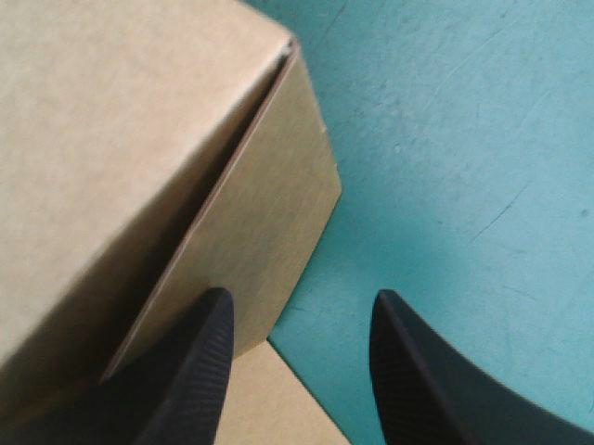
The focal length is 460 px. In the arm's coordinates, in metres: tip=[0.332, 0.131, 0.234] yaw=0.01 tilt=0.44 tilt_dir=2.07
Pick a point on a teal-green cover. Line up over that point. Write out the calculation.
Teal-green cover: pixel (445, 139)
Where the gripper would land: (352, 263)
Error right in the picture ≈ 0.052 m
Error up in the picture ≈ 0.072 m
Picture right, in the arm's axes = (cos(yaw), sin(yaw)) = (cos(0.01), sin(0.01)) = (1.000, 0.010)
Picture up, in the arm's axes = (-sin(yaw), cos(yaw)) = (-0.010, 1.000)
Move = error right × picture right + error up × picture up = 0.052 × (1.000, 0.010) + 0.072 × (-0.010, 1.000) = (0.051, 0.073) m
New position = tip + move = (0.332, 0.131) + (0.051, 0.073) = (0.383, 0.204) m
Length of the move = √(0.051² + 0.073²) = 0.089 m
Lined up to begin with (within 0.02 m)? 0.089 ≥ 0.02, so no
